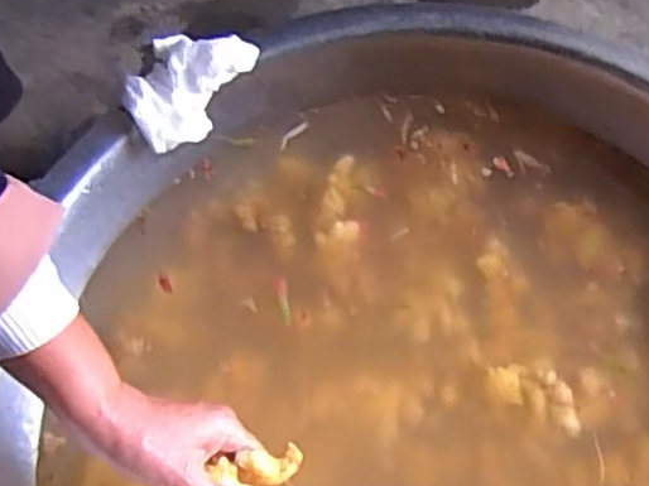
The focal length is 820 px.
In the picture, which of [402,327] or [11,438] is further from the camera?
[402,327]

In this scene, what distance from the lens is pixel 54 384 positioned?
47.6cm

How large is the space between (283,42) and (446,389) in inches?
12.05

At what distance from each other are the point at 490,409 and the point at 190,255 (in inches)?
10.92

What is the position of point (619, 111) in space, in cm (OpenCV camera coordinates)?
(24.1, -10.7, 66.6)

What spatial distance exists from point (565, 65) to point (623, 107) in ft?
0.193

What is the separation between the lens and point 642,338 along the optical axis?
2.143 feet

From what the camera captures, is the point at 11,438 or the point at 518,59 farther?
the point at 518,59

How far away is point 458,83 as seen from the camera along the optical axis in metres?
0.704

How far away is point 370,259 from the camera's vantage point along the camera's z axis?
0.689m

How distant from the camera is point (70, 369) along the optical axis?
1.560 ft

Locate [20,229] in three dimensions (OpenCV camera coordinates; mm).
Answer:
(-168, -8, 457)

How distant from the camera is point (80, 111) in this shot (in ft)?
2.880

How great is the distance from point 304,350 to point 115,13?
481 mm

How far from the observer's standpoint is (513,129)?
702mm

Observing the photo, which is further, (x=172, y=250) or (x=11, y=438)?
(x=172, y=250)

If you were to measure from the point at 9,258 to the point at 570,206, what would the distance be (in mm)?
448

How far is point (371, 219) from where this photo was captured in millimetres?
695

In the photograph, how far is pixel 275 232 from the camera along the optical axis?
2.298ft

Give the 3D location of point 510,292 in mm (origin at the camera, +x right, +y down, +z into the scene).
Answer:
(152, 40, 671)

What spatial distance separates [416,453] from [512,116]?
295 mm
